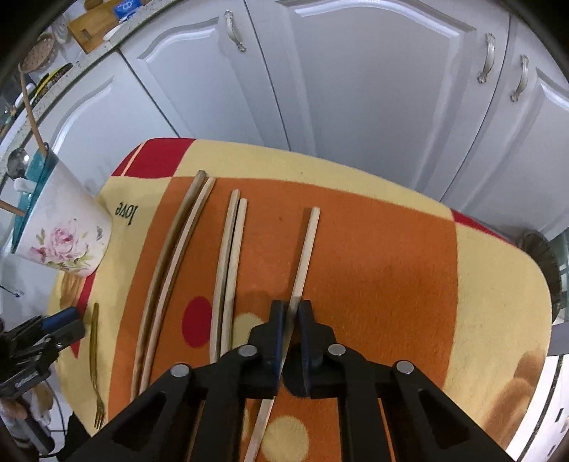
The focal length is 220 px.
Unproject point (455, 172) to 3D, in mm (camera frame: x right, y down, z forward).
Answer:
(392, -187, 372)

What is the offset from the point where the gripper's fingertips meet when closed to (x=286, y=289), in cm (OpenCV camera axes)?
(-0.1, -1.3, 0.6)

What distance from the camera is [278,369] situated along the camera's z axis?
74 mm

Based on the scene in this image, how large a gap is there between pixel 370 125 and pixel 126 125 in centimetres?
69.8

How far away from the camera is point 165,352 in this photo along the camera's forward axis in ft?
0.440

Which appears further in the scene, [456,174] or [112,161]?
[112,161]

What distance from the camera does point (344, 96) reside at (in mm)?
348

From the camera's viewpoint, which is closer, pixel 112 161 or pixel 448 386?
pixel 448 386

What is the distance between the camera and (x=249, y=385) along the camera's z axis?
0.216 ft

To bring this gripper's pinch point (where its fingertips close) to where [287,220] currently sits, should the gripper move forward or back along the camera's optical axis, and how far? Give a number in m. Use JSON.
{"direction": "forward", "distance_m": 0.023}

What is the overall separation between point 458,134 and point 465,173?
0.369 feet

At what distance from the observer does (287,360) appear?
11.8 cm

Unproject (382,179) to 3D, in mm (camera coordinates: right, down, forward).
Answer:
(73, -56, 150)

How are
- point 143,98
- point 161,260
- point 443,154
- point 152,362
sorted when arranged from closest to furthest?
point 152,362 → point 161,260 → point 443,154 → point 143,98

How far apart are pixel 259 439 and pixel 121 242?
0.225m

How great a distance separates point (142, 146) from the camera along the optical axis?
0.265 metres

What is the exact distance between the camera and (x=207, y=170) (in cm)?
19.3

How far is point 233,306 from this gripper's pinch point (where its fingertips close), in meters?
0.037

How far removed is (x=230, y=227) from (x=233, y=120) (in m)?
0.531

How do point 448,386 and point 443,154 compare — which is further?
point 443,154

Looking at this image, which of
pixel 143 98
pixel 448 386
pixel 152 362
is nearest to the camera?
pixel 448 386

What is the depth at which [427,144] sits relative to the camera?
357 millimetres

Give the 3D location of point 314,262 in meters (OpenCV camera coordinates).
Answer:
(0.018, 0.006, 0.138)

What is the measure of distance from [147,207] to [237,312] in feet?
0.523

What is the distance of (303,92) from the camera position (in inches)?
14.77

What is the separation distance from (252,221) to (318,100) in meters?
0.388

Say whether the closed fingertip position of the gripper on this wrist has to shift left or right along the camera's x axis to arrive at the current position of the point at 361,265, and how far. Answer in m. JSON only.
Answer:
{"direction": "right", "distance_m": 0.046}
